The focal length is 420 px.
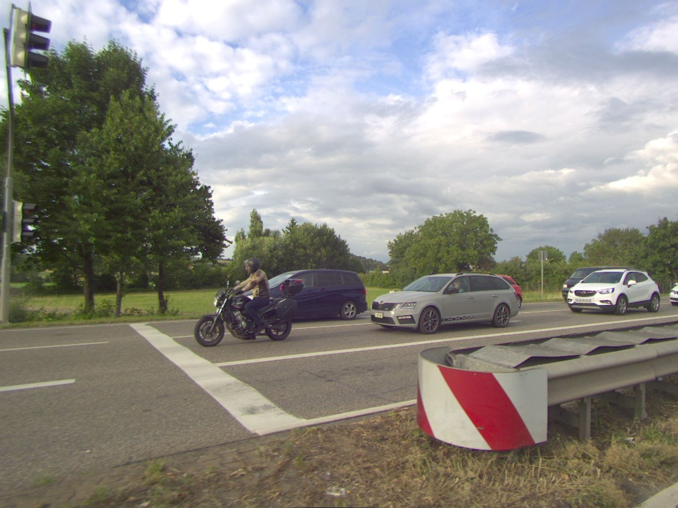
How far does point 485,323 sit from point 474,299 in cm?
96

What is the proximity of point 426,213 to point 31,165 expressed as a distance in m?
67.3

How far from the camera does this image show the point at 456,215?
239 feet

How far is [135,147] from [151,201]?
2494 mm

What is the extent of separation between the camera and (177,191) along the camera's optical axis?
17581 millimetres

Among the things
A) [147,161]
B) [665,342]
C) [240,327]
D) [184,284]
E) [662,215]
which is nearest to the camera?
[665,342]

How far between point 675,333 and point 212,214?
843 inches

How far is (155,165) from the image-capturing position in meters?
19.8

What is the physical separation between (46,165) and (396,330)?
61.5ft

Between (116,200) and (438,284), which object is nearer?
(438,284)

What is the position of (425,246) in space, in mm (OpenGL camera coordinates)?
(15123, 1265, -72787)

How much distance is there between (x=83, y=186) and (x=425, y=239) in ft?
203

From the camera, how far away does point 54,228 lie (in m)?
17.6

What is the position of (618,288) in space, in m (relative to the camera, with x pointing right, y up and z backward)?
(10.12, -1.18, -15.12)

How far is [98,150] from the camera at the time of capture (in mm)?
16829

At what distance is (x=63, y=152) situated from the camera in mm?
17701

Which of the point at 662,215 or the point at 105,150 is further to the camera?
the point at 662,215

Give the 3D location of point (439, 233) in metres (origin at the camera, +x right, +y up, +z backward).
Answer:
(17.13, 3.43, -71.26)

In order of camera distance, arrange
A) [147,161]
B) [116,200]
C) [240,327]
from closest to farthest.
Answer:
[240,327] < [116,200] < [147,161]

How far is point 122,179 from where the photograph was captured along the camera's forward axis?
1838 centimetres

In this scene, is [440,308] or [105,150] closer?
[440,308]

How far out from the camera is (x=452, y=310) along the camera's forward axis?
10480 millimetres

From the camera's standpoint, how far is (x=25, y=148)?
17234mm
